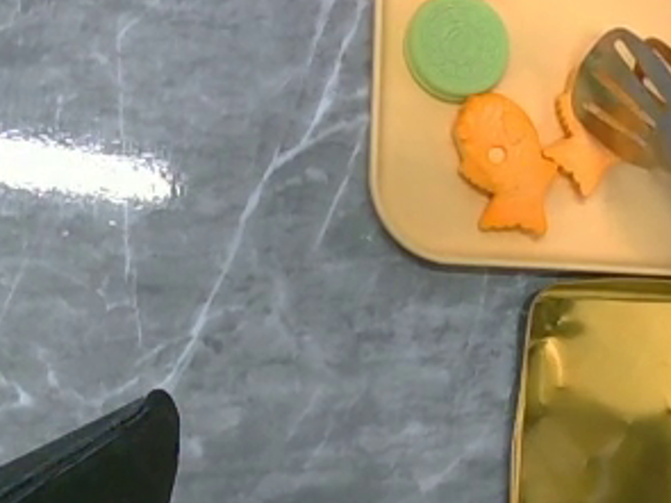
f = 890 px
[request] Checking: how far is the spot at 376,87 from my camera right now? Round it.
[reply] ~14 inches
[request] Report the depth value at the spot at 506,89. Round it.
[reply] ~15 inches
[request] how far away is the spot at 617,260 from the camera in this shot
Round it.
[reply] ~15 inches
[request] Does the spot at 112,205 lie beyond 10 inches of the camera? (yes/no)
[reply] Yes
